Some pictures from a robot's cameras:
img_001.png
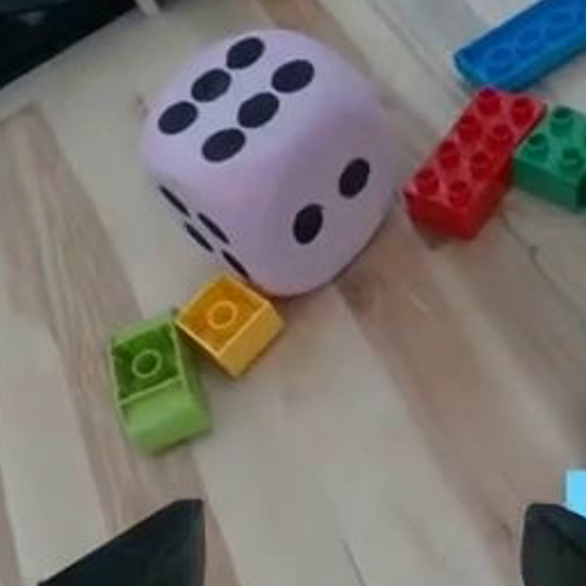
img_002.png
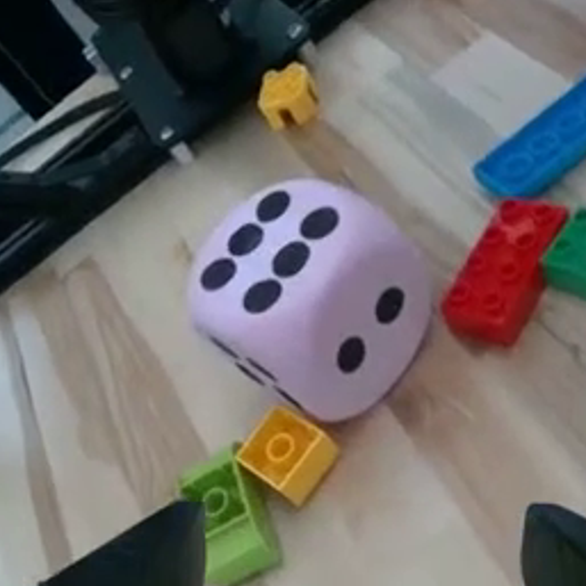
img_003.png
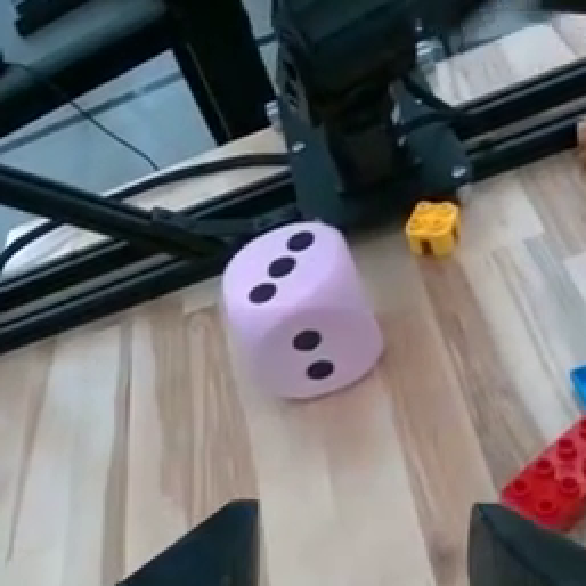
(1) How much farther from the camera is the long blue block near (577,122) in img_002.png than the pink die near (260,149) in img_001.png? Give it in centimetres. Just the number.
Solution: 9
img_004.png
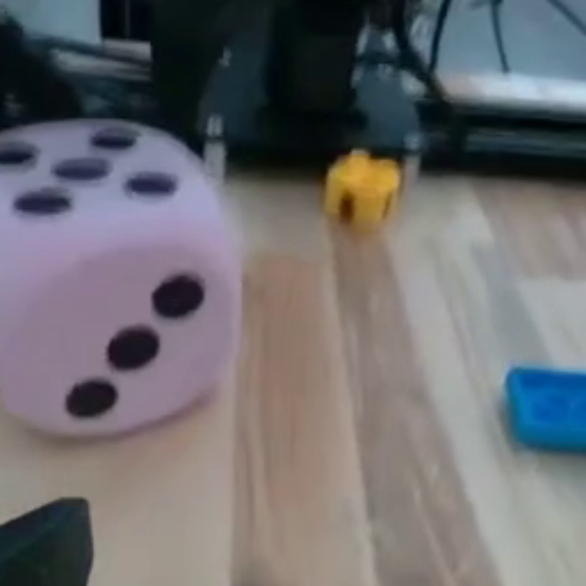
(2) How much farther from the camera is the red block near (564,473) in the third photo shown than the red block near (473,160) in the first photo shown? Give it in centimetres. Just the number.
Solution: 6
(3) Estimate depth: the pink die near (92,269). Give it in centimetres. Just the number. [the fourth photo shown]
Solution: 21
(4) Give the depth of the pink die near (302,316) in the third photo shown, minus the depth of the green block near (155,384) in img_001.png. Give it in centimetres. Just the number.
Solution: 11
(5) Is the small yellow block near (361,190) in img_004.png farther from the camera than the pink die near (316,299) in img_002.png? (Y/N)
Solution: Y
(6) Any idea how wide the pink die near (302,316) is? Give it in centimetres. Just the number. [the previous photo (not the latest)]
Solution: 8
